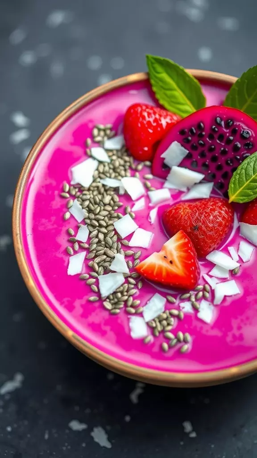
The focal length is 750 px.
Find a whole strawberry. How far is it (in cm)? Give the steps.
Position in the image: (201, 222)
Endpoints: (162, 220), (231, 224)
Apparent size = sqrt((231 - 162)^2 + (224 - 220)^2) = 69 px
Physical size ≈ 3.0 cm
Depth = focal length * physical size / apparent size = 750 * 3.0 / 69 = 32.6 cm
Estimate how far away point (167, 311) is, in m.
0.322
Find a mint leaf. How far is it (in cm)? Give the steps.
Position in the image: (175, 86)
Endpoints: (146, 55), (196, 110)
Apparent size = sqrt((196 - 146)^2 + (110 - 55)^2) = 74 px
Physical size ≈ 3.5 cm
Depth = focal length * physical size / apparent size = 750 * 3.5 / 74 = 35.5 cm
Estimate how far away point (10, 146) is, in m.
0.412
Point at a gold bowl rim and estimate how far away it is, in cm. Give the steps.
Position in the image: (42, 303)
Endpoints: (72, 103), (145, 380)
Apparent size = sqrt((145 - 72)^2 + (380 - 103)^2) = 286 px
Physical size ≈ 12.2 cm
Depth = focal length * physical size / apparent size = 750 * 12.2 / 286 = 32.0 cm
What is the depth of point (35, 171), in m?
0.347
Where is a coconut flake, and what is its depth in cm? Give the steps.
Position in the image: (183, 177)
Endpoints: (167, 177), (203, 177)
Apparent size = 203 - 167 = 36 px
Physical size ≈ 1.6 cm
Depth = focal length * physical size / apparent size = 750 * 1.6 / 36 = 33.3 cm
